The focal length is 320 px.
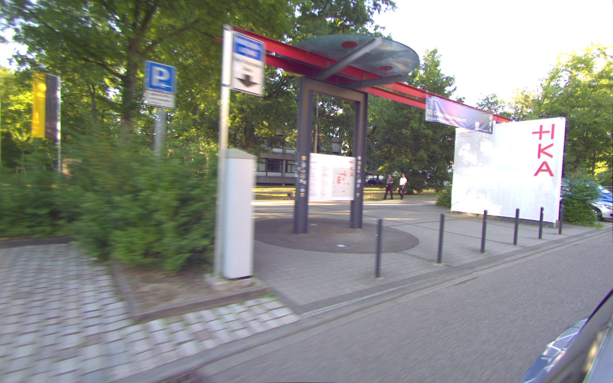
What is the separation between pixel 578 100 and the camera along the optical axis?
21.5 metres

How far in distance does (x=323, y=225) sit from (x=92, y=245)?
5797 millimetres

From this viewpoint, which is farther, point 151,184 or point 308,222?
point 308,222

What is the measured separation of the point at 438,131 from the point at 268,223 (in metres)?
21.3

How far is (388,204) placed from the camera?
16.6 metres

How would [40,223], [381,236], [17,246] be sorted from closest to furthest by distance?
[17,246]
[40,223]
[381,236]

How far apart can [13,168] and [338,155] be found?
707cm

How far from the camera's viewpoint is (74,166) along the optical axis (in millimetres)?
7115

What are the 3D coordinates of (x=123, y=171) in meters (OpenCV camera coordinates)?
(-2.64, -0.23, 4.68)

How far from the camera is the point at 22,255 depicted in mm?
5028

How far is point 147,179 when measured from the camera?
4.37 metres

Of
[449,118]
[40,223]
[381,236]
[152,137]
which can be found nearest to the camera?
[40,223]

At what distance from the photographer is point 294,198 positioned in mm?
8101

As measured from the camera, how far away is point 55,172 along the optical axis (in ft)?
20.8

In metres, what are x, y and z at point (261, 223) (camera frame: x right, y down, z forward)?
(-1.15, 0.97, 8.92)

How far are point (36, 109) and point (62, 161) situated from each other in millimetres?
18584

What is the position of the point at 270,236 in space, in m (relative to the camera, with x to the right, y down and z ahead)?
(-0.75, 1.09, 7.43)

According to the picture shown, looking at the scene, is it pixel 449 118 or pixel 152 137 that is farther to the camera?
pixel 152 137

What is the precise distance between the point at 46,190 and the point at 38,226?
0.71 m

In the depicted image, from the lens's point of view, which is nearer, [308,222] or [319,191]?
[319,191]

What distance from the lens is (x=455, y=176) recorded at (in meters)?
14.8

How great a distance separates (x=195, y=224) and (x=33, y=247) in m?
2.93

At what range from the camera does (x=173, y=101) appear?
17.0ft
